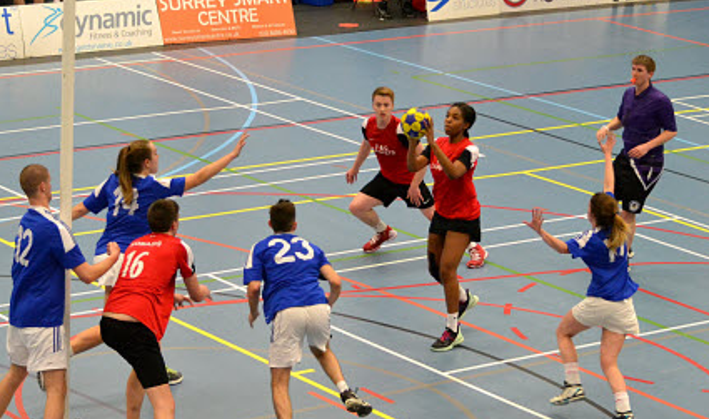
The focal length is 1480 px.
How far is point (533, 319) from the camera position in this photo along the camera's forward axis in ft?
47.9

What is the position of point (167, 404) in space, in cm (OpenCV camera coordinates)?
(-132, 137, 1044)

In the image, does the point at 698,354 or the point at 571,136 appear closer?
the point at 698,354

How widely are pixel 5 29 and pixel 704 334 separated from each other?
15106 mm

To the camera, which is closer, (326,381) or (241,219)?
(326,381)

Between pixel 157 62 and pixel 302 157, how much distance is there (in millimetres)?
6658

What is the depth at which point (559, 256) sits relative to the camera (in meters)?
16.7

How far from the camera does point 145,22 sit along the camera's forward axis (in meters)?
26.9

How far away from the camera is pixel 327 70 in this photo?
83.2ft

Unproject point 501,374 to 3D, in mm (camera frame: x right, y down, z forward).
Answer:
(1304, 1467, 13203)

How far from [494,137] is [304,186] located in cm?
386

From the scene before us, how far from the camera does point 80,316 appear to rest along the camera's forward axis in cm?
1432

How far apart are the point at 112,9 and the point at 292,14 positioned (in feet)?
12.7

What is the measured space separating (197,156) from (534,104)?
20.4ft

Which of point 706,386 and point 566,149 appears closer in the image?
point 706,386

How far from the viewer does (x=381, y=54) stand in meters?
26.9

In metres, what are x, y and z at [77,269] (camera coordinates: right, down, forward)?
(-1.95, 0.42, 10.42)

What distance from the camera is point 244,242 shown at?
1658 centimetres

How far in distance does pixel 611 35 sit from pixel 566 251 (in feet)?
59.0

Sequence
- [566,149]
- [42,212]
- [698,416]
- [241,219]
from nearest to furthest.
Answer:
[42,212] < [698,416] < [241,219] < [566,149]

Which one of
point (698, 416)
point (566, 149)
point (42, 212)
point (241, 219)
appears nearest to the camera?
point (42, 212)

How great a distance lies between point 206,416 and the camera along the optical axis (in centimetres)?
1207

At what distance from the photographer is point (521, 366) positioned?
44.0 ft
